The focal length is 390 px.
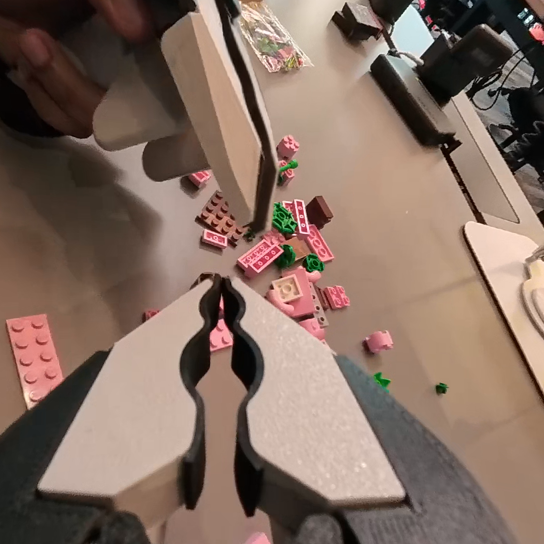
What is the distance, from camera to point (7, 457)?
0.061 meters

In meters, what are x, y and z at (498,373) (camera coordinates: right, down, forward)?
(0.190, 0.089, 0.353)

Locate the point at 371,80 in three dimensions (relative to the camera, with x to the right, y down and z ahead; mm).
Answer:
(116, -233, 535)

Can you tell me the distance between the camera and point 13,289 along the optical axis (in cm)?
16.5

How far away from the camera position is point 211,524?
0.160m

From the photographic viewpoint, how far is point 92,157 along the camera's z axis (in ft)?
0.757

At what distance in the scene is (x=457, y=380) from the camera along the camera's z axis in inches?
12.45

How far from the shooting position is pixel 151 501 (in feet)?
0.200

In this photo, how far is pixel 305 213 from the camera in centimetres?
30.1

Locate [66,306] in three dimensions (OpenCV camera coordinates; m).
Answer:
(-0.100, 0.017, 0.175)

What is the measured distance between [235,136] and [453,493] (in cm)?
11.3

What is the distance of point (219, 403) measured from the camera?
0.636ft

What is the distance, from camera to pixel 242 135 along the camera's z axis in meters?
0.134
